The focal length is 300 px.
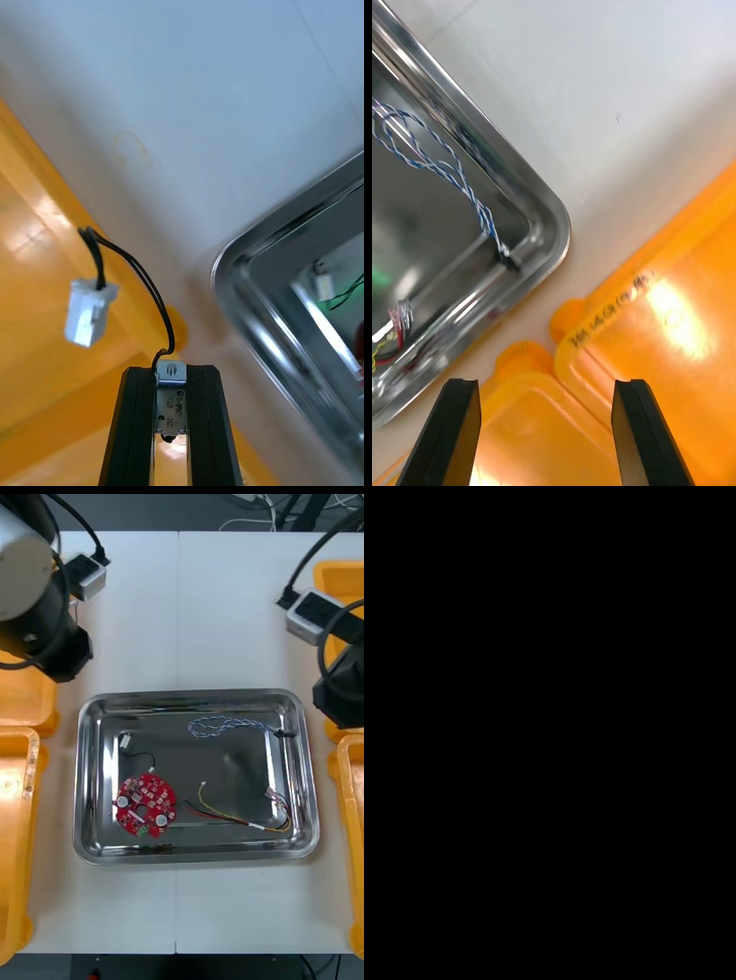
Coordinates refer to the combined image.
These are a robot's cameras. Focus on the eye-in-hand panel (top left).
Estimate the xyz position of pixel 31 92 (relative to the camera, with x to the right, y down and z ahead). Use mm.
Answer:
(-106, -105, 218)

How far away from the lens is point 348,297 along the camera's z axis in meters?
0.232

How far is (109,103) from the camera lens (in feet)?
0.706

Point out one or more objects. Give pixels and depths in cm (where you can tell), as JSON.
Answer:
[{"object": "orange-looking bin", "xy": [38, 250], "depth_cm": 24.8}, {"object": "white plug", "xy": [90, 319]}, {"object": "black cable", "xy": [160, 303]}]

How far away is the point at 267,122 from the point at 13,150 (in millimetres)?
164

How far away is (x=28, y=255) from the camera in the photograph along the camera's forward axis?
9.82 inches

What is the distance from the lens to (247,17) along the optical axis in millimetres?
194

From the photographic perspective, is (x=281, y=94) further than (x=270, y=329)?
No

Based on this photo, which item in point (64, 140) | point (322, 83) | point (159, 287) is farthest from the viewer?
point (159, 287)

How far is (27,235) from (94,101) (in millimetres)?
119

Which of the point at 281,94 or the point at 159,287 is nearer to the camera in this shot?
the point at 281,94

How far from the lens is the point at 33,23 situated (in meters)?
0.207

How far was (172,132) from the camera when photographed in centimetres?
21.6

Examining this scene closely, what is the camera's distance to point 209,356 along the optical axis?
0.852 feet

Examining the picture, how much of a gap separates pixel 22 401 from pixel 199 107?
1.028 ft

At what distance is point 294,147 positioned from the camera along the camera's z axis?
0.690 ft

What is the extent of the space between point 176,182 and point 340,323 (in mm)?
173

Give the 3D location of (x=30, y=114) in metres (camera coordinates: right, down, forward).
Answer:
(-0.108, -0.091, 0.222)
